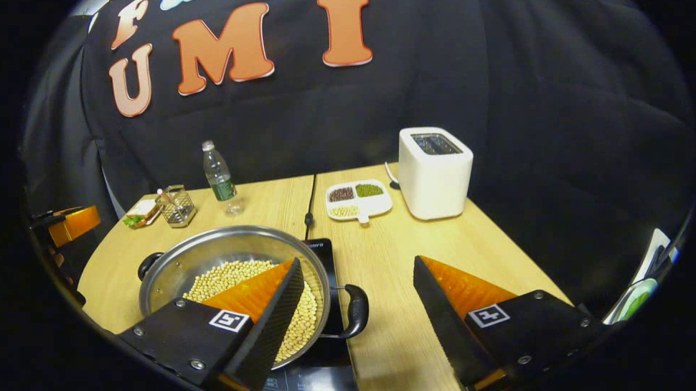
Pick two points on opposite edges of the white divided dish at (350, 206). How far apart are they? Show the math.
True size ≈ 15.9 cm
Edge pixels: (326, 208), (389, 197)
Size in pixels = √((389 − 326)² + (208 − 197)²) = 64 px
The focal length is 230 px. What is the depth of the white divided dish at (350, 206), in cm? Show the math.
Depth = focal length × true size / size in pixels = 230 × 15.9 / 64 = 57.1 cm
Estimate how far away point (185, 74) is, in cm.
58.9
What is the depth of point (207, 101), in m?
0.66
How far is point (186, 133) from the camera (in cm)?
68.2
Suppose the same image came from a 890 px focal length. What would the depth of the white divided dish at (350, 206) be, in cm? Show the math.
Depth = focal length × true size / size in pixels = 890 × 15.9 / 64 = 221.1 cm
